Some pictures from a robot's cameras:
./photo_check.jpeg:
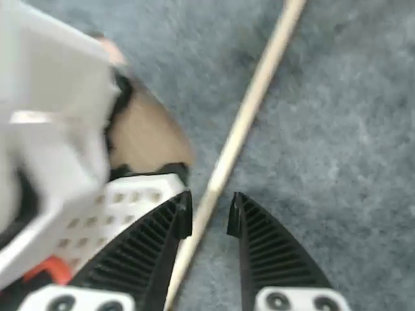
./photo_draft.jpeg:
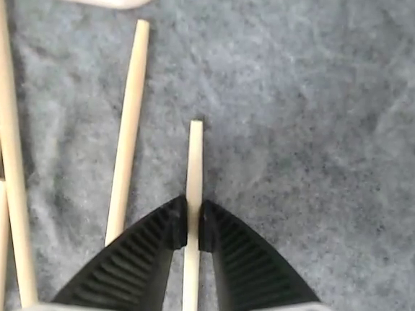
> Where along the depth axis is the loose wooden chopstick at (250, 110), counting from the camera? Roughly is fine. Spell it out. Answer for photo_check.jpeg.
twelve centimetres
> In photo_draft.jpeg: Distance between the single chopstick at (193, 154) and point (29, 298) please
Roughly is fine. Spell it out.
nine centimetres
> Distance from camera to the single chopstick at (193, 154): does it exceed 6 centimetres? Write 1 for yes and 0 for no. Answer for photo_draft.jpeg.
1
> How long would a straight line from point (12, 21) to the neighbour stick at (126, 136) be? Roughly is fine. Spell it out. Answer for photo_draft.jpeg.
six centimetres
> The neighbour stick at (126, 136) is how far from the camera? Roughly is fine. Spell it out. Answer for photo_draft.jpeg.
twelve centimetres
